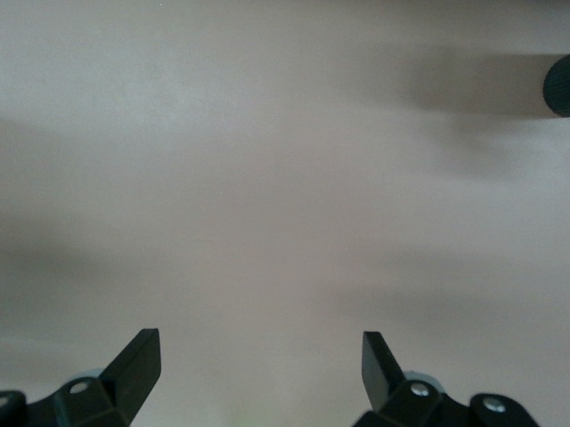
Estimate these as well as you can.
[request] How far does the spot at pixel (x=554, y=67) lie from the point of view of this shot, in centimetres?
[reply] Somewhere near 52.4 cm.
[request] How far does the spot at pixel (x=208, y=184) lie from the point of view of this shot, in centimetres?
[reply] Somewhere near 58.6 cm.
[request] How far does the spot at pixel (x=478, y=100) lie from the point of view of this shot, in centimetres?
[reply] Somewhere near 54.9 cm.
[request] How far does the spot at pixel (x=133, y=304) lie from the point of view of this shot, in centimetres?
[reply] Somewhere near 62.8 cm.
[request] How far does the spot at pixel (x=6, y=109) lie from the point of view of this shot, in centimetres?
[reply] Somewhere near 57.4 cm.
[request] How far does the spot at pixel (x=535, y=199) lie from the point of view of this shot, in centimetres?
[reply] Somewhere near 57.3 cm.
